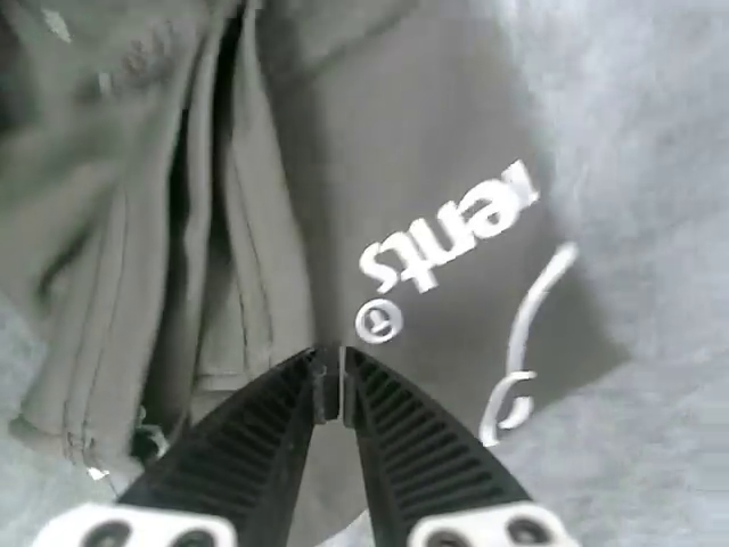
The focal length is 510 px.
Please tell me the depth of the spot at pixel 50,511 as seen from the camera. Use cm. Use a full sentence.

The z-distance from the camera to the spot at pixel 50,511 is 19.4 centimeters.

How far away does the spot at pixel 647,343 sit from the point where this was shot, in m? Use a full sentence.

The distance between the lens and the spot at pixel 647,343 is 0.176 meters.

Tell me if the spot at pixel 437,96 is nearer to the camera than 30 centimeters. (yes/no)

Yes

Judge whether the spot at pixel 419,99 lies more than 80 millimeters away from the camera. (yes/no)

Yes

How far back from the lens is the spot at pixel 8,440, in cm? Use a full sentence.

The range from the camera to the spot at pixel 8,440 is 18.1 centimeters.

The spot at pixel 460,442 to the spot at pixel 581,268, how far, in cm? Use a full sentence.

The distance from the spot at pixel 460,442 to the spot at pixel 581,268 is 9.2 centimeters.

